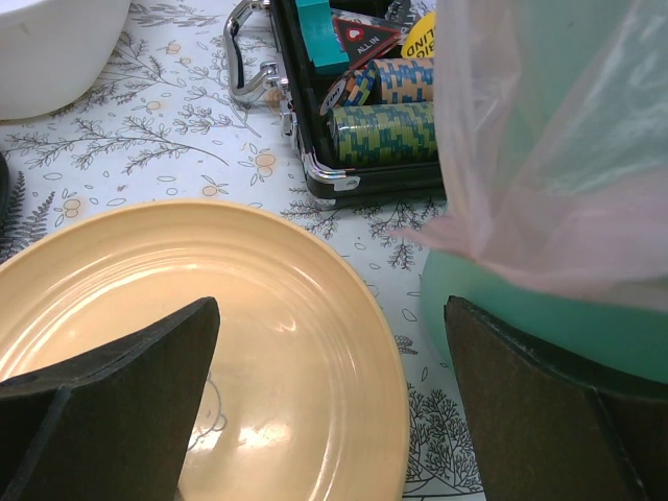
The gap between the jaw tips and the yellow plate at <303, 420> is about 6.6 cm.
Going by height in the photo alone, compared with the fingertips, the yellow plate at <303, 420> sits lower.
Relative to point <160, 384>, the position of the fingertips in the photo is higher.
